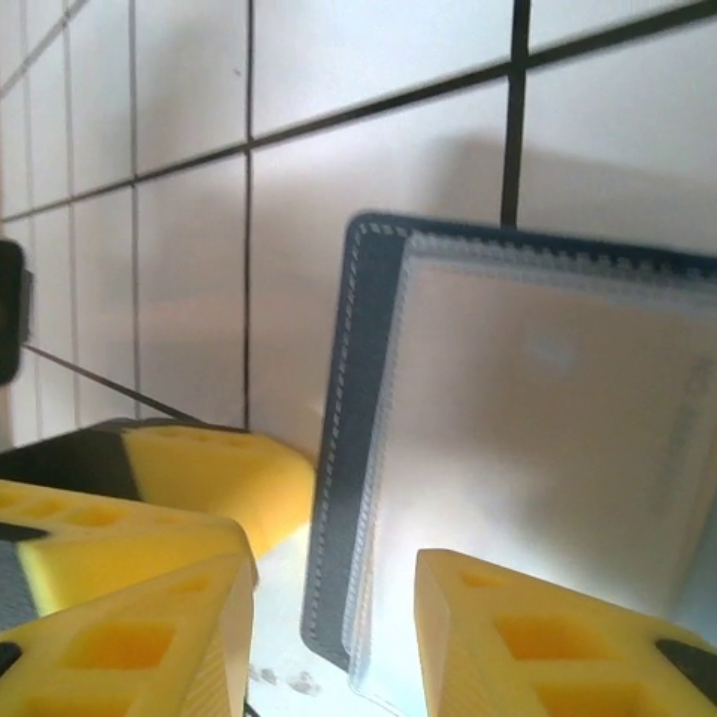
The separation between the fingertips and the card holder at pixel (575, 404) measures 1.9 inches.
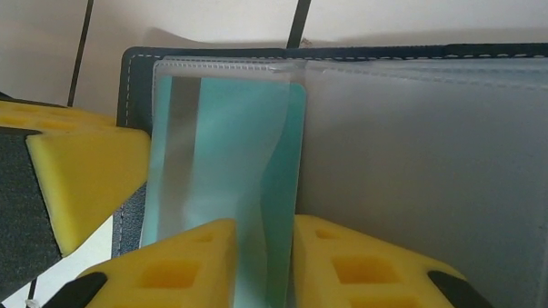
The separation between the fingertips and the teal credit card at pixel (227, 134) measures 1.1 inches.
